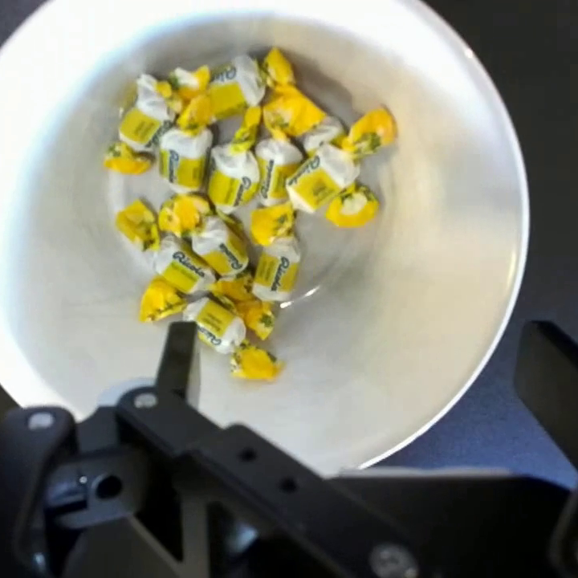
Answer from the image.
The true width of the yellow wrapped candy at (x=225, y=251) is 15 mm.
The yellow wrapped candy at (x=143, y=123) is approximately 15 mm in width.
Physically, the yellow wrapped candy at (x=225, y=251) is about 22 mm in length.
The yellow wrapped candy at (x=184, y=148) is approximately 17 mm in width.
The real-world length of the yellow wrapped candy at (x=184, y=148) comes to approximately 29 mm.
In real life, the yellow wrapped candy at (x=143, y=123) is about 24 mm long.
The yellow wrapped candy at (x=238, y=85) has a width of 18 mm.
